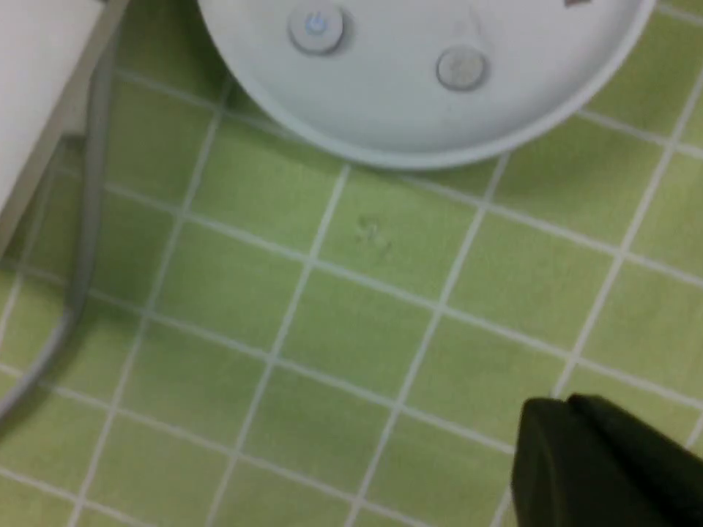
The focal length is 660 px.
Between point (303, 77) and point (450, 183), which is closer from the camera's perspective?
point (303, 77)

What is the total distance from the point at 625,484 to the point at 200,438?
18.3 cm

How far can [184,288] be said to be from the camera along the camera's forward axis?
23.7 centimetres

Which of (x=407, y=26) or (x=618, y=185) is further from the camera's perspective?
(x=618, y=185)

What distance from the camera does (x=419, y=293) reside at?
236 millimetres

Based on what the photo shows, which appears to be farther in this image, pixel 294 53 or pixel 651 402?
pixel 651 402

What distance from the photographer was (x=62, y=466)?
0.245 meters

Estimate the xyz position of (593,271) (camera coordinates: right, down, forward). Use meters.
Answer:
(0.084, 0.003, 0.235)

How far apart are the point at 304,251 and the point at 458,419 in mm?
82

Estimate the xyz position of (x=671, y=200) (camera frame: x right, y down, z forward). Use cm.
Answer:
(10.9, -2.2, 23.3)

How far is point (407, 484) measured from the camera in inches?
9.58

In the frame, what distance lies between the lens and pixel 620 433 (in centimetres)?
9.8

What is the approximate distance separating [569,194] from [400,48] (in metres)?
0.081

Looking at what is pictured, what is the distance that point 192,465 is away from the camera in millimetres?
244

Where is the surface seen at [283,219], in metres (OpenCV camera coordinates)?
(-0.024, -0.015, 0.234)

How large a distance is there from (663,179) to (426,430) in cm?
11.9

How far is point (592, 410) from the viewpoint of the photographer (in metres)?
0.104

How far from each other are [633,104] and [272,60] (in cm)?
12.3

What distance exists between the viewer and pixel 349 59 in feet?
0.644

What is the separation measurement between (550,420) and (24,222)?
0.204 m

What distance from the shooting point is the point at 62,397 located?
242mm
